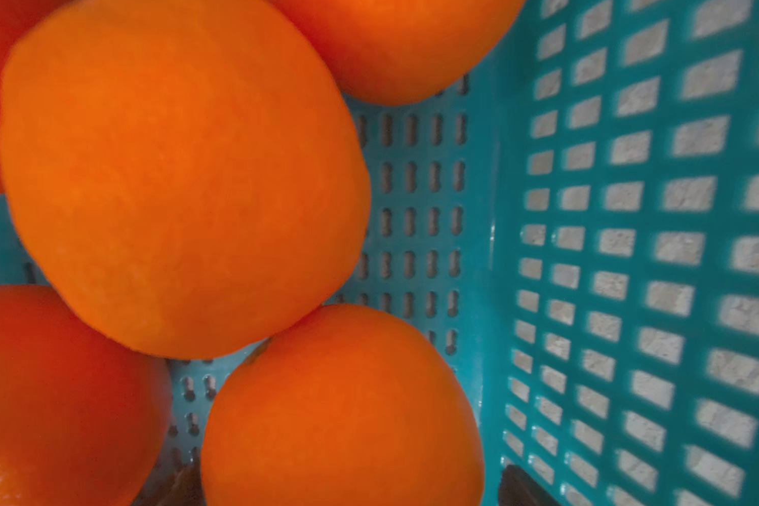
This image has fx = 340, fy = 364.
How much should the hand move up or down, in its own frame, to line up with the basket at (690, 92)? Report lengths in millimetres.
89 up
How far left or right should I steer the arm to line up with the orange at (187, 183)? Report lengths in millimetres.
29 to the left
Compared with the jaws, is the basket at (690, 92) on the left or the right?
right
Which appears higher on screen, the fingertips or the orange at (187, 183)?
the orange at (187, 183)
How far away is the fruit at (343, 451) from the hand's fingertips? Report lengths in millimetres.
29
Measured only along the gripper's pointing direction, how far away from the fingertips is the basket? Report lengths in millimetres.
20
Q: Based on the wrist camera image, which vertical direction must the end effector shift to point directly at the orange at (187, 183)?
up
